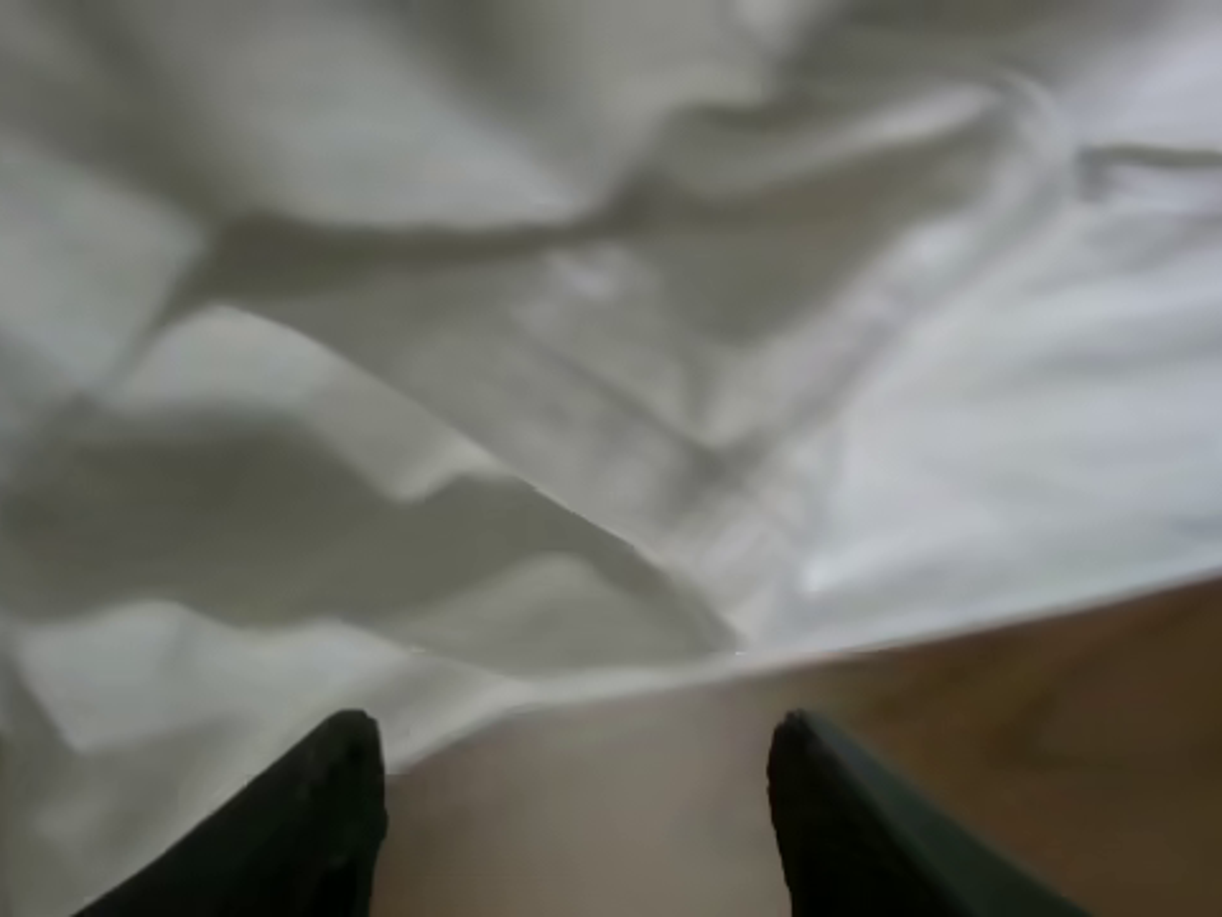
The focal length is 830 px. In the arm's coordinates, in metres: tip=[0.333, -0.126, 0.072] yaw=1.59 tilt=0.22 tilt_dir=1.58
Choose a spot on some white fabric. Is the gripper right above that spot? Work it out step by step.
White fabric: at (502, 355)
Going straight down, the gripper lands at: (489, 465)
Gap right in the image: about 0.003 m
Gap up in the image: about 0.022 m
Image right, in the arm's axes = (cos(yaw), sin(yaw)) = (cos(1.59), sin(1.59)) = (-0.019, 1.000)
Image up, in the arm's axes = (-sin(yaw), cos(yaw)) = (-1.000, -0.019)
Move = gap right * image right + gap up * image up = 0.003 * (-0.019, 1.000) + 0.022 * (-1.000, -0.019) = (-0.022, 0.003) m
Goal = tip + move = (0.333, -0.126) + (-0.022, 0.003) = (0.311, -0.123) m
Length of the move = sqrt((-0.022)^2 + 0.003^2) = 0.022 m
Lined up (within 0.02 m)? 0.022 >= 0.02, so no
